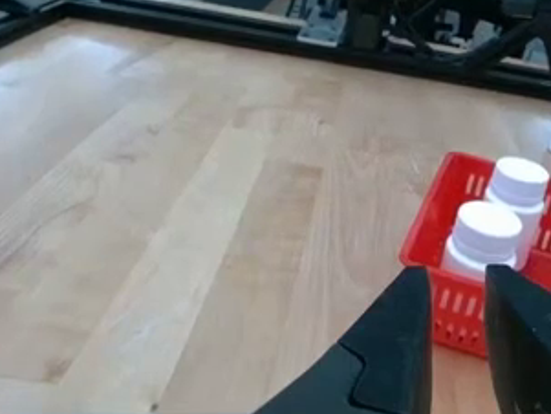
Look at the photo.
Determine whether the point at (x=337, y=198) or the point at (x=449, y=273) is closer to the camera. Return JSON.
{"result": "point at (x=449, y=273)"}
How far apart, point to point, are the point at (x=6, y=262) and the point at (x=262, y=292), in meters? Return JSON.
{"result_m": 0.136}
Give an estimate of the distance between the point at (x=50, y=246) and the point at (x=337, y=198). [meters] Return JSON.
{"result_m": 0.187}
Camera distance of the point at (x=262, y=292), in meters? Return JSON.
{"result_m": 0.344}
What's the range from the camera to the point at (x=50, y=246), in meters? Return JSON.
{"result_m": 0.368}
I'm trying to tell which is farther from the camera, the point at (x=240, y=94) or the point at (x=6, y=262). Return JSON.
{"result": "point at (x=240, y=94)"}
